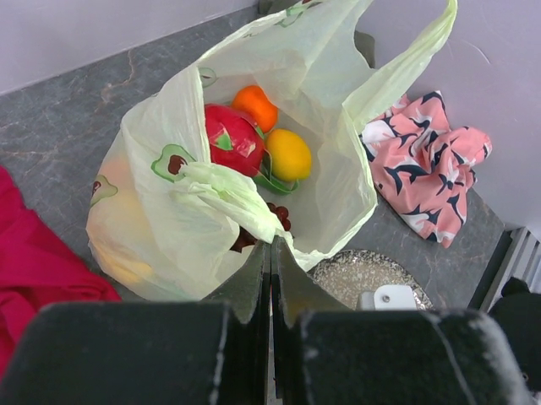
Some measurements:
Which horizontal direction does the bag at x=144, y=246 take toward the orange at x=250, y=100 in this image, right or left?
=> Right
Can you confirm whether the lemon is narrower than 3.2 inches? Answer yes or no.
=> Yes
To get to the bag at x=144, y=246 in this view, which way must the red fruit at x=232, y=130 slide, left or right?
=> Left
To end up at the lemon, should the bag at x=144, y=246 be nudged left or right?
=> Right
